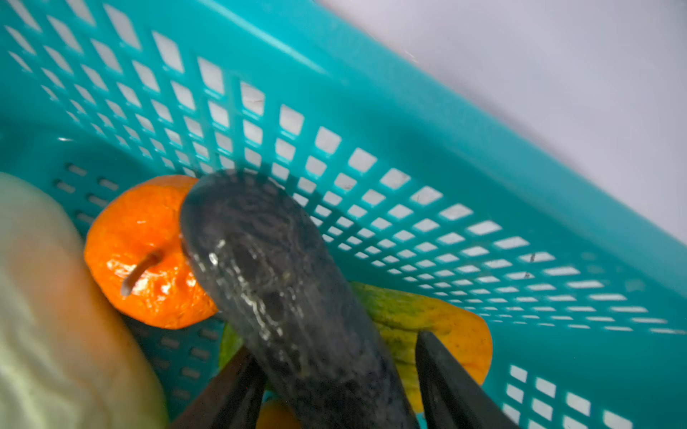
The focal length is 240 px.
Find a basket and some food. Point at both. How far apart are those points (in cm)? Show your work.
Basket: at (141, 90), depth ≈ 8.1 cm
Food: at (134, 236), depth ≈ 8.7 cm
Difference across the image ≈ 4.7 cm
Depth difference = 8.7 - 8.1 = 0.6 cm
Distance = √(difference across the image² + depth difference²) = √(4.7² + 0.6²) = 4.7 cm
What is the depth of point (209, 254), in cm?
6.8
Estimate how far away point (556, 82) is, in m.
0.145
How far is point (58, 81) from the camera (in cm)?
9.1
